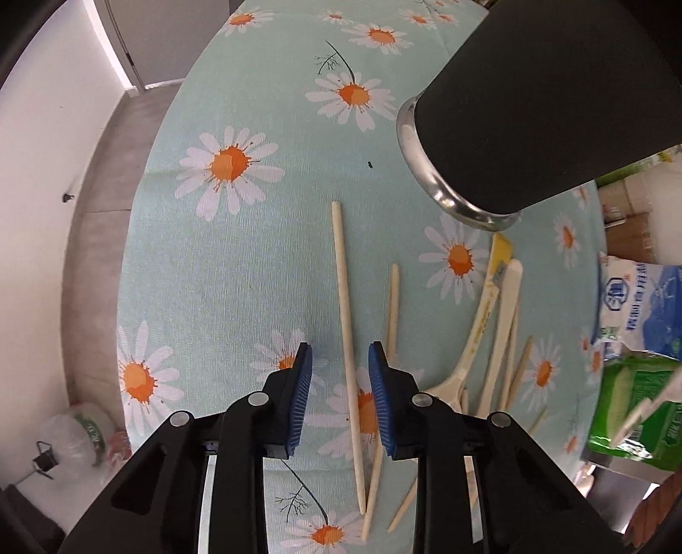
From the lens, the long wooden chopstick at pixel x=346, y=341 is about 5.2 in away.
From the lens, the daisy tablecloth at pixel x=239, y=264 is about 4.9 in away.
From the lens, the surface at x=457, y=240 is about 6.0 in away.
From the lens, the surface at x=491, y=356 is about 5.9 in away.
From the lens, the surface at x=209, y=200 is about 4.9 in away.
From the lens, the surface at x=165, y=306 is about 4.5 in away.
